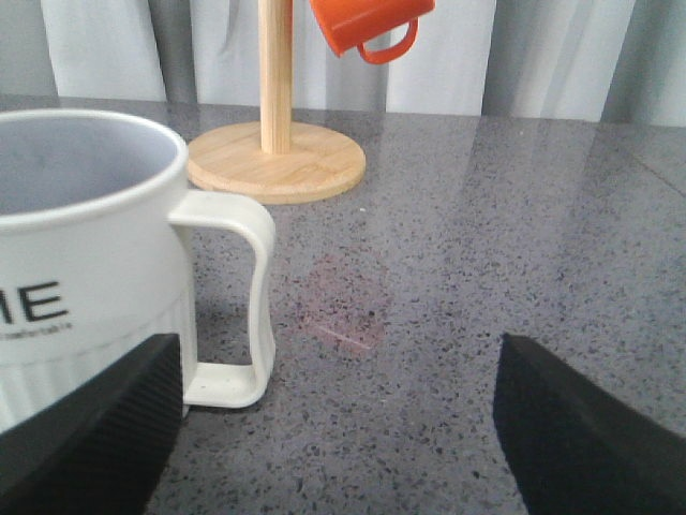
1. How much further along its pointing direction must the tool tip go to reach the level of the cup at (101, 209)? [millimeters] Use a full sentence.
For the fingertips to be even with the cup at (101, 209), the arm must advance 22 mm.
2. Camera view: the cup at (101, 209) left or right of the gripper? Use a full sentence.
In the photo, the cup at (101, 209) is found to the left of the gripper.
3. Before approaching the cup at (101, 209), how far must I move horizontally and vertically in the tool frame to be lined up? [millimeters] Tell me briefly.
Go 59 mm left and 35 mm up.
